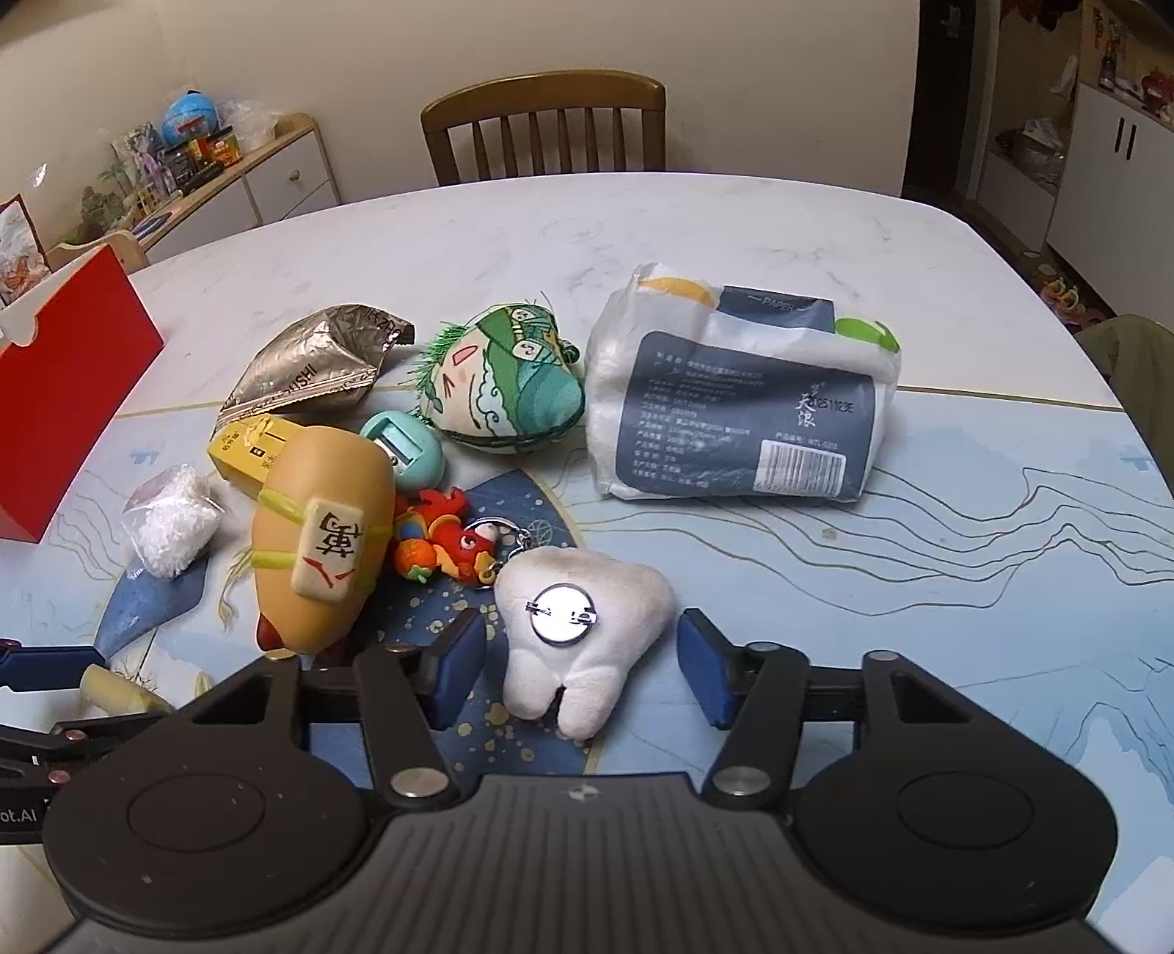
Prompt: Moving at the same steady speed straight from the camera, which could the gripper reach first, the white tooth-shaped plush or the foil packet @ column 323, row 362?
Response: the white tooth-shaped plush

Prompt: From the camera's view, is the claim 'the foil packet @ column 323, row 362 is not right of the white tooth-shaped plush' mistaken?
Response: no

Prompt: If a grasp were aimed at the exact centre of this view, on which side of the gripper would the foil packet @ column 323, row 362 be, left or right?
Response: left

Prompt: Relative to the foil packet @ column 323, row 362, does the white tooth-shaped plush belong to the background or the foreground of the shot?
Response: the foreground

